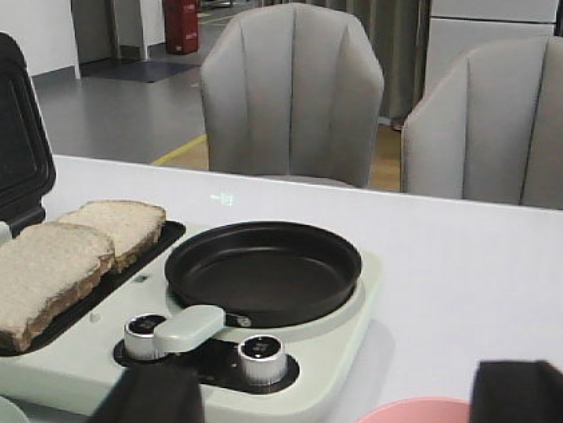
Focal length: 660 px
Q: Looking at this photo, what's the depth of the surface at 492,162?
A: 51.5 inches
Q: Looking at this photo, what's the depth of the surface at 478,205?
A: 34.9 inches
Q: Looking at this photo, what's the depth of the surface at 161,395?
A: 3.9 inches
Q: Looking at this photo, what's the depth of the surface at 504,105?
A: 50.8 inches
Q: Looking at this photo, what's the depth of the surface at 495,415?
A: 3.6 inches
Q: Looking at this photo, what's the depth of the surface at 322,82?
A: 70.7 inches
